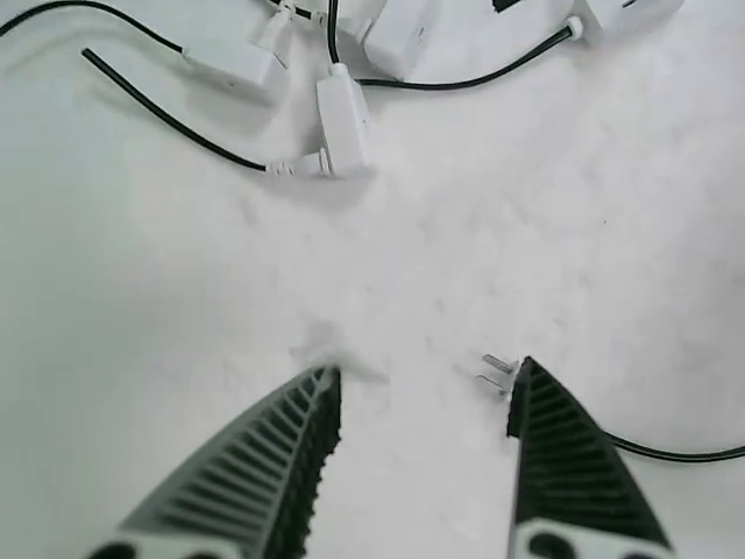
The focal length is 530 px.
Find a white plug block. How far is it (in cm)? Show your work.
Pixel: (394, 43)
Opposite edges: (376, 19), (425, 44)
Apparent span = √((425 − 376)² + (44 − 19)²) = 55 px
Actual span ≈ 2.6 cm
Distance = focal length × actual span ÷ apparent span = 530 × 2.6 ÷ 55 = 25.1 cm
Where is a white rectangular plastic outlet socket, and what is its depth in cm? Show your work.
Pixel: (245, 69)
Opposite edges: (189, 44), (288, 87)
Apparent span = √((288 − 189)² + (87 − 44)²) = 108 px
Actual span ≈ 5.2 cm
Distance = focal length × actual span ÷ apparent span = 530 × 5.2 ÷ 108 = 25.5 cm
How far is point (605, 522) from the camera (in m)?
0.080
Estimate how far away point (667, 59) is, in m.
0.253
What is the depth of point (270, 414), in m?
0.107
